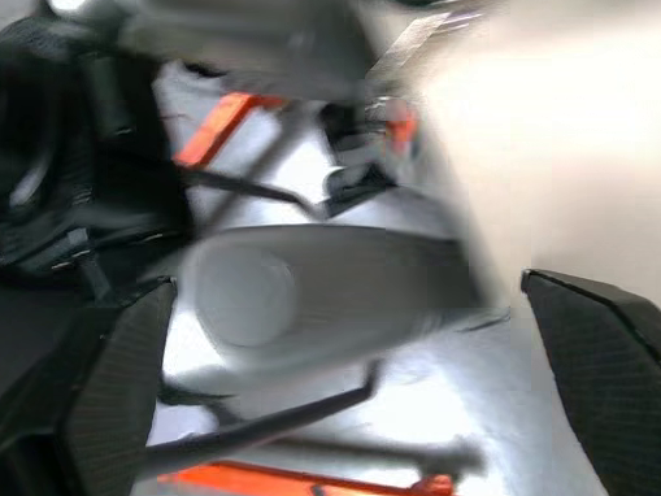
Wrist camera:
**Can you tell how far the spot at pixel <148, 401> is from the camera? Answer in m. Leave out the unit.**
0.087

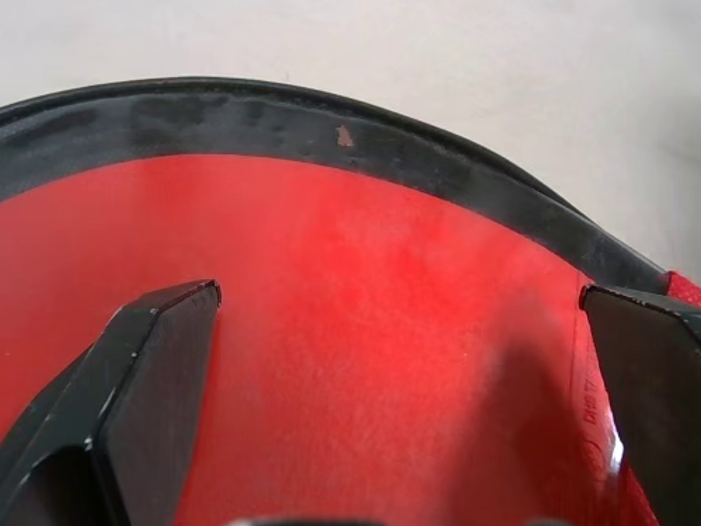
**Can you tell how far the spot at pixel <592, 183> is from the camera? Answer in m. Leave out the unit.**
0.160

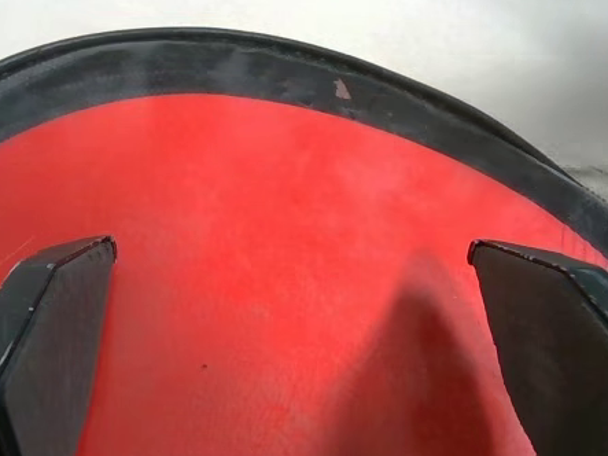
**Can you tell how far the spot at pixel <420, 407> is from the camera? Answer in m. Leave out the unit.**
0.105

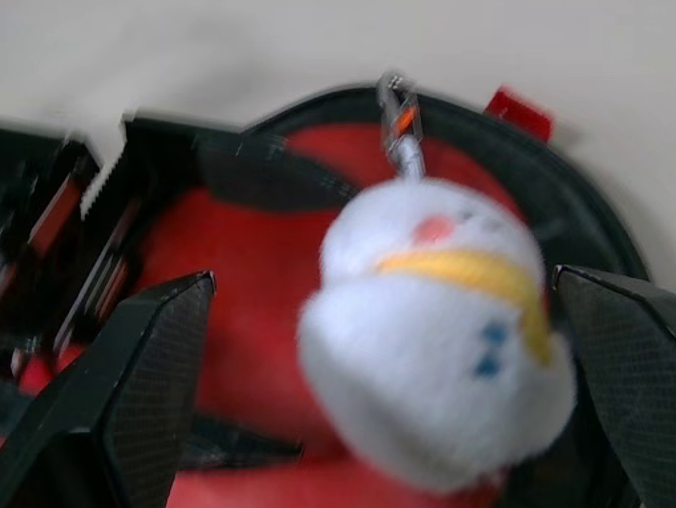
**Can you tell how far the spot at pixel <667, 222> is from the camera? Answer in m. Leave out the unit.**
0.146

